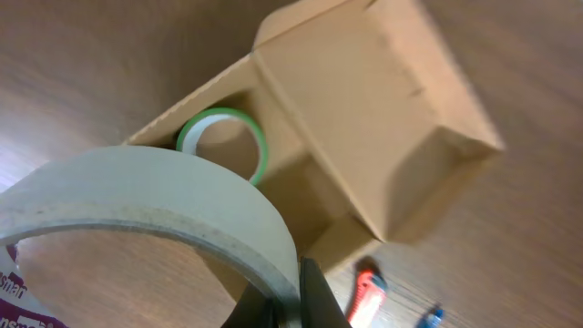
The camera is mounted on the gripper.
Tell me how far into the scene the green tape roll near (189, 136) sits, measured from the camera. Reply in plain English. 11.8 inches.
